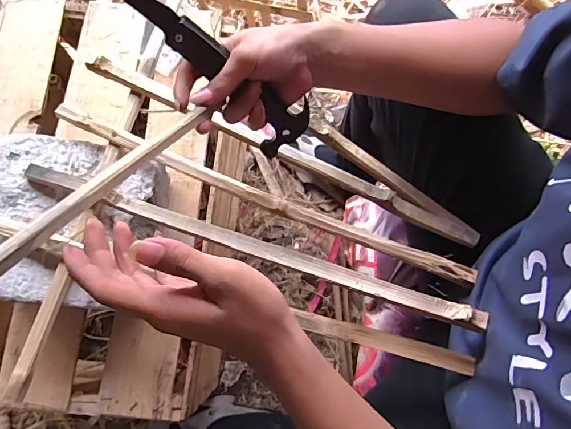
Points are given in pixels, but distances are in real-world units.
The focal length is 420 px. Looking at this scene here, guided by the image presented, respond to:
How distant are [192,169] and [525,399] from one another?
37.7 centimetres

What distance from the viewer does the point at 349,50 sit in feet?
1.28

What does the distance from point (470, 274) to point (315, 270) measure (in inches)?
6.87

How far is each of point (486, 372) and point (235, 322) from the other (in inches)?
9.52

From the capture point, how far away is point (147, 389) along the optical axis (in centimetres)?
52.1

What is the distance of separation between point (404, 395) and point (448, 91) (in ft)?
1.10

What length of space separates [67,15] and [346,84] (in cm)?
51.2

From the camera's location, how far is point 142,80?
19.77 inches

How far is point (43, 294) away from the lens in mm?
458

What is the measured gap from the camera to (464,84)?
41.0 cm

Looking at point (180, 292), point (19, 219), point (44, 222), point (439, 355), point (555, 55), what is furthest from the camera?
point (19, 219)

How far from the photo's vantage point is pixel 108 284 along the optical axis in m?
0.27

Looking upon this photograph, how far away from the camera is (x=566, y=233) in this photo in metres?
0.28

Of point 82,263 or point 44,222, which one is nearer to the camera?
point 44,222

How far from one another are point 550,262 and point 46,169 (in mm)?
499

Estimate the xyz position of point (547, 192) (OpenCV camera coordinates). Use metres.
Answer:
(0.206, -0.017, 0.327)

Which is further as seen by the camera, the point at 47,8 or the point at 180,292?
the point at 47,8

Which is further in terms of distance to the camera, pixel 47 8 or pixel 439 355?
pixel 47 8

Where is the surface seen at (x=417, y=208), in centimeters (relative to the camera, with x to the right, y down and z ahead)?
(15.4, -0.7, 48.7)

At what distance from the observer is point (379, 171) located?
50.9cm

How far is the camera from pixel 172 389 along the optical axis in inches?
20.76

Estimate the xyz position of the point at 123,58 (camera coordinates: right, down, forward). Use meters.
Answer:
(-0.243, -0.234, 0.625)

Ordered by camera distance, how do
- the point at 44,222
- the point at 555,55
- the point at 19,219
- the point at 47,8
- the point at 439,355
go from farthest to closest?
the point at 47,8 > the point at 19,219 > the point at 439,355 > the point at 555,55 > the point at 44,222
